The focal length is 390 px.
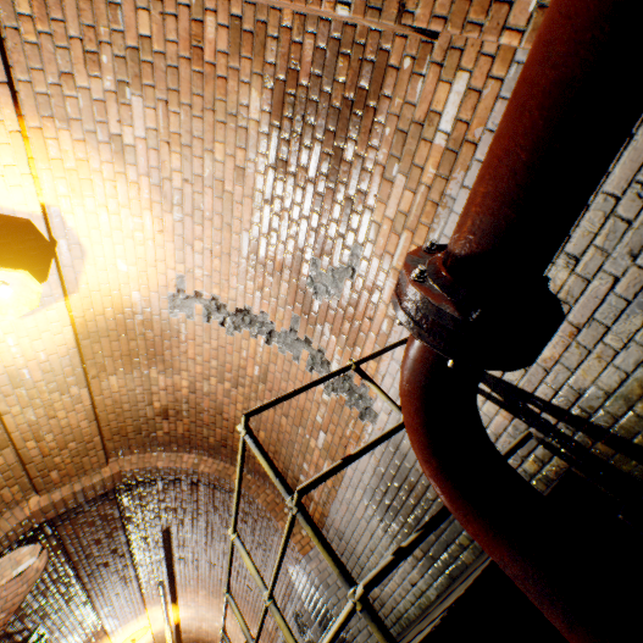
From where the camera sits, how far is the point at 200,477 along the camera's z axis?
592cm

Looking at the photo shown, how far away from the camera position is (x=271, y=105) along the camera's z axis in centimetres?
285

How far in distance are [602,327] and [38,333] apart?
451 cm

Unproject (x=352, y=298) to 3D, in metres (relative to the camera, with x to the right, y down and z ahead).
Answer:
(0.25, -0.20, 3.25)

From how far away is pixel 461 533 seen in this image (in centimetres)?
313

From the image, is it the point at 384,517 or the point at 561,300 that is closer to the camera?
the point at 561,300

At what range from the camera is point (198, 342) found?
14.8 feet

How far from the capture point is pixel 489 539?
104 centimetres

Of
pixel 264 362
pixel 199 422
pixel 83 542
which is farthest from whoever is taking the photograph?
pixel 83 542

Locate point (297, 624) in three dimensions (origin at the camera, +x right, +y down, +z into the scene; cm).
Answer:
(-42, 498, 664)

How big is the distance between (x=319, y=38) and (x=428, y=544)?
159 inches

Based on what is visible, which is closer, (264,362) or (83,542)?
(264,362)

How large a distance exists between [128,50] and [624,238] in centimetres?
333

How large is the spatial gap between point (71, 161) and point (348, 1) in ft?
8.19

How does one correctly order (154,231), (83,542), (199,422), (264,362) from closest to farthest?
(154,231), (264,362), (199,422), (83,542)

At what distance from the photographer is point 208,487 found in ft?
21.4

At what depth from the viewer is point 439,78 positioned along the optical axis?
2154 mm

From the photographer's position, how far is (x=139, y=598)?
8751 millimetres

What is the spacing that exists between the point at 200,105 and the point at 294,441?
12.0ft

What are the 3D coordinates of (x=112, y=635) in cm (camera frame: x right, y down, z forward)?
(-474, 707, 901)

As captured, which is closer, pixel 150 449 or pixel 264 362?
pixel 264 362

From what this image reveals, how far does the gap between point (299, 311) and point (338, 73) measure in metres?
2.00

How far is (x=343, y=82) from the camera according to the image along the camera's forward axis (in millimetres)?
2550
